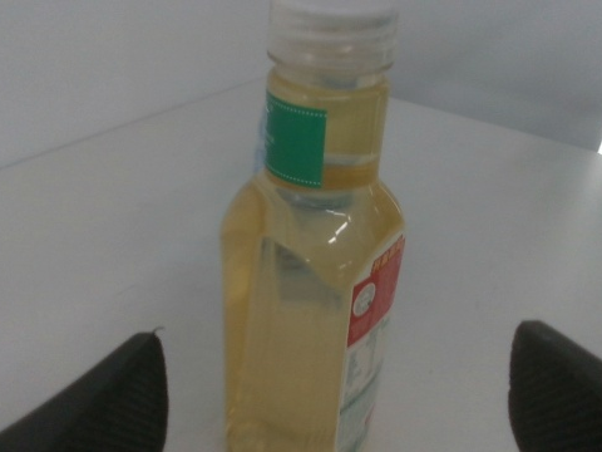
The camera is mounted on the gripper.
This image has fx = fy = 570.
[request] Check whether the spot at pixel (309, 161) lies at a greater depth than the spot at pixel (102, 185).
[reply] no
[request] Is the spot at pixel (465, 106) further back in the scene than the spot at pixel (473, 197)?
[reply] yes
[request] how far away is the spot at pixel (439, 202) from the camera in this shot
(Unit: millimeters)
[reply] around 484 mm
